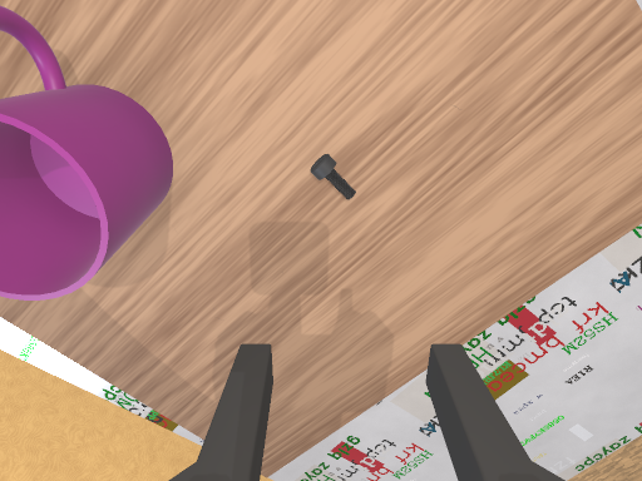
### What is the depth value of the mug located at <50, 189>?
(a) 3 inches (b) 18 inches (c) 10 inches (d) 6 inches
(c) 10 inches

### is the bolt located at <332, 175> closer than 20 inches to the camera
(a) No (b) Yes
(b) Yes

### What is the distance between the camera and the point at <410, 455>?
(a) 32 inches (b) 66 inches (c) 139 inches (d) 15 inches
(d) 15 inches

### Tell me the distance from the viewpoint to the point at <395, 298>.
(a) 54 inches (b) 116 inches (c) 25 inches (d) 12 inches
(d) 12 inches

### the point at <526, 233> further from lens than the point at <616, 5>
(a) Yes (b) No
(a) Yes

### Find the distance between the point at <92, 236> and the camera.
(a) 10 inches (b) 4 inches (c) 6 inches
(a) 10 inches

